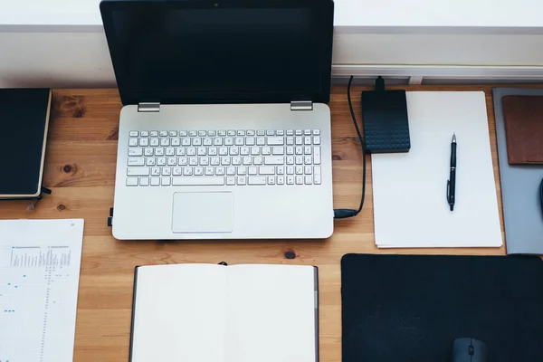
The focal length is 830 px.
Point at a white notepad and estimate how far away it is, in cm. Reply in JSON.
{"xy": [430, 175], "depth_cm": 148.2}
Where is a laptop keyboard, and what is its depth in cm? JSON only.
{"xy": [223, 157], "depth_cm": 148.3}
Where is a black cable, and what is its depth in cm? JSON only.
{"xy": [363, 144], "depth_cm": 150.5}
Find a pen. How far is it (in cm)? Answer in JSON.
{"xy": [452, 175], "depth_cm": 146.9}
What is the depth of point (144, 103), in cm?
151.6
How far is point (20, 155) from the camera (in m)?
1.48
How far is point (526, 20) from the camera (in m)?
1.39
